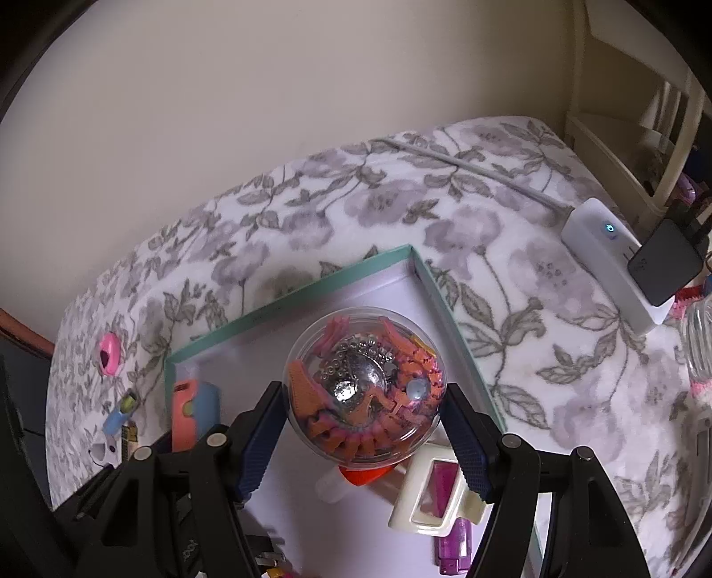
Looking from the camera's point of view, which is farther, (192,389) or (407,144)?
(407,144)

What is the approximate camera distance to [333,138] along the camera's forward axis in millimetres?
307

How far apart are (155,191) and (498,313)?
19.16 inches

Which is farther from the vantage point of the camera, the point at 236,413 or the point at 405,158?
the point at 405,158

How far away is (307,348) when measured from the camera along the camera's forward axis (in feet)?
0.38

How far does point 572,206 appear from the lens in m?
0.19

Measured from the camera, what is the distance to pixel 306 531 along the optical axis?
141 millimetres

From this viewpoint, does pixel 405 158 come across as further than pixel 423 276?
Yes

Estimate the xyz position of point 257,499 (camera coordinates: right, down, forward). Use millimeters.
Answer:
(-76, 138, 157)

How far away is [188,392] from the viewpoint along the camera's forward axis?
14.6cm

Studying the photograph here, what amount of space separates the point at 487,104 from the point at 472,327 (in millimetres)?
324

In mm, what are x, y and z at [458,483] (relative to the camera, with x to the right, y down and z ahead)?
(50, 87, 115)

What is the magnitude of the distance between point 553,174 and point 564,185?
0.02 meters

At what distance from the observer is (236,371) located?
20.6cm

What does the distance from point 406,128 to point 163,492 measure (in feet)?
1.34

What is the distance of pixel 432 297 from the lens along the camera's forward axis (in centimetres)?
18.1

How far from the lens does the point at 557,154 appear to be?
8.57 inches
